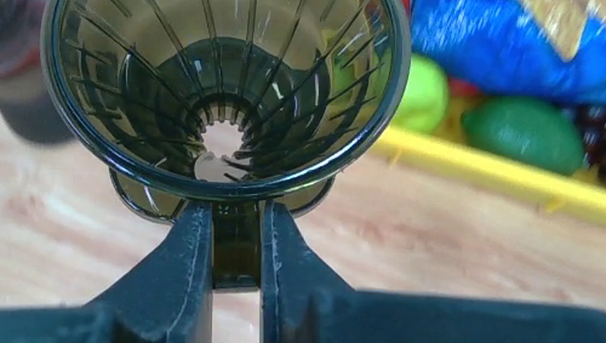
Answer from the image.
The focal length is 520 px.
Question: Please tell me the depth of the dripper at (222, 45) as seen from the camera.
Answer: approximately 19 centimetres

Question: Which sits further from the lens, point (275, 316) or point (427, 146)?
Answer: point (427, 146)

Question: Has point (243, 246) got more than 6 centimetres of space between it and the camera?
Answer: yes

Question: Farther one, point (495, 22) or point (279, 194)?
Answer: point (495, 22)

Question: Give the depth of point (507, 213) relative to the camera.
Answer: approximately 45 centimetres

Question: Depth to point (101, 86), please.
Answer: approximately 15 centimetres

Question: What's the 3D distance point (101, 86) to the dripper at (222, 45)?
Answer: approximately 5 centimetres

